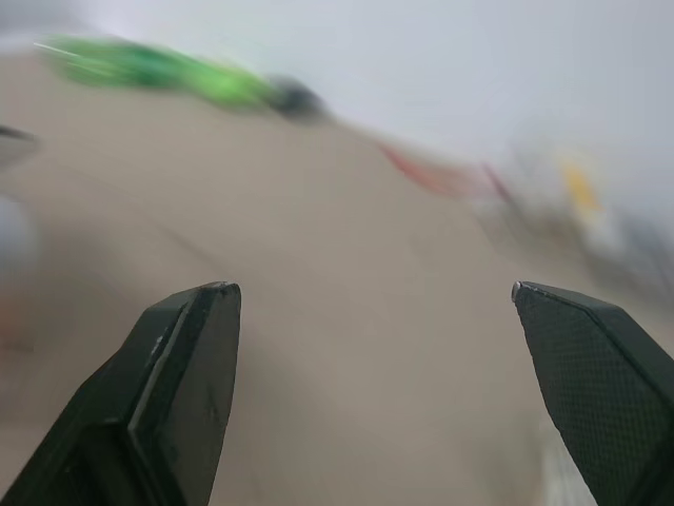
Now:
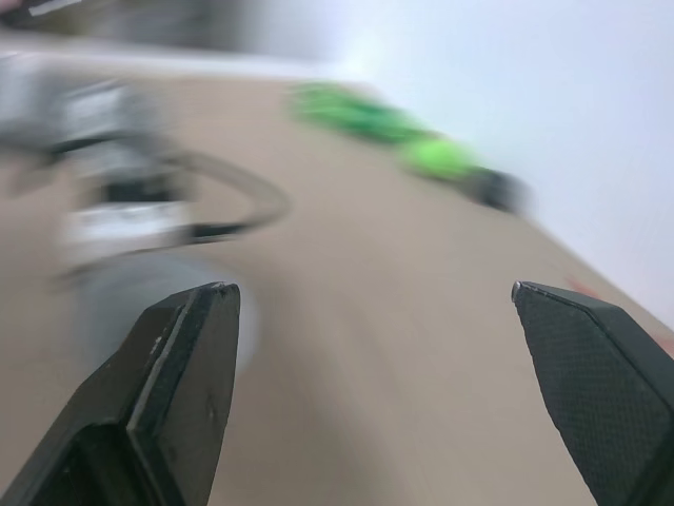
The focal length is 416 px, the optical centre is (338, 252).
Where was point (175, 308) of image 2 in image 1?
on the gripper
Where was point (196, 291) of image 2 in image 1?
on the gripper
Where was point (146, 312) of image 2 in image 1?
on the gripper
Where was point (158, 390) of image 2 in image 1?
on the gripper
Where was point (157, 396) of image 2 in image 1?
on the gripper
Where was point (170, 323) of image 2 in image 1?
on the gripper
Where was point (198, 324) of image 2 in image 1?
on the gripper
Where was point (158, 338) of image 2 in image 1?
on the gripper
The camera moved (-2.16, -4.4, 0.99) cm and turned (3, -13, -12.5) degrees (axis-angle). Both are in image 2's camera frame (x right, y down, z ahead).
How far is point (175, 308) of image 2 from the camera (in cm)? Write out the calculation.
Match in image 1: it moves with the camera, so can't triangulate
Depth by eye ≈ 7.6 cm
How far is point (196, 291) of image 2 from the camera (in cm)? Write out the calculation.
Match in image 1: it moves with the camera, so can't triangulate
Depth by eye ≈ 8.2 cm
